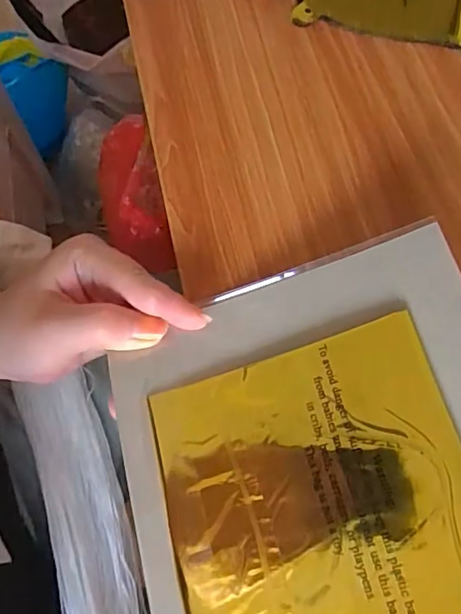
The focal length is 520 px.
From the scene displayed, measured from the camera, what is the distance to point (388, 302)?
8.88 inches

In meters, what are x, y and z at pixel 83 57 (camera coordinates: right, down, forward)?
(-0.274, -0.474, 0.972)

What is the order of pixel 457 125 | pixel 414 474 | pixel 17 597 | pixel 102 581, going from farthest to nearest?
pixel 102 581 → pixel 17 597 → pixel 457 125 → pixel 414 474

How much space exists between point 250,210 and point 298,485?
134 millimetres

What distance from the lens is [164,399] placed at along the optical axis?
9.41 inches

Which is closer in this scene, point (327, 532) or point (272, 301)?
point (327, 532)

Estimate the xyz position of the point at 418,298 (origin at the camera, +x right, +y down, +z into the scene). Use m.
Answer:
(0.082, -0.004, 0.221)

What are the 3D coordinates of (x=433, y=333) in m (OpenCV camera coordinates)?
(0.086, 0.010, 0.216)

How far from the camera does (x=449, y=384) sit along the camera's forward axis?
21.1 cm

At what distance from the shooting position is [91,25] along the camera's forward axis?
3.821 ft

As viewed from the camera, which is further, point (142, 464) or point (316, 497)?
point (142, 464)

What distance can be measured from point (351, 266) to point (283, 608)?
0.456 ft

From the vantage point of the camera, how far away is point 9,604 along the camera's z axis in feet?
1.143

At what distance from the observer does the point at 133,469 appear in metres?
0.247

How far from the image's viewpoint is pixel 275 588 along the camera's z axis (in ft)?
0.669

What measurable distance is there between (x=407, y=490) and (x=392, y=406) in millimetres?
31

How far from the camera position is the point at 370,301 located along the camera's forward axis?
9.00 inches

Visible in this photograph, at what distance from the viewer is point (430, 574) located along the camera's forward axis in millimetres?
191

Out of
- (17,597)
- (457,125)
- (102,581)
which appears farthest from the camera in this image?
(102,581)

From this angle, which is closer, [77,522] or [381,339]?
[381,339]

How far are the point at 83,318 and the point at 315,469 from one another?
0.402ft

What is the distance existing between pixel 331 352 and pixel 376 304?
0.030 meters

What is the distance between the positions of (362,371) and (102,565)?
28.8cm
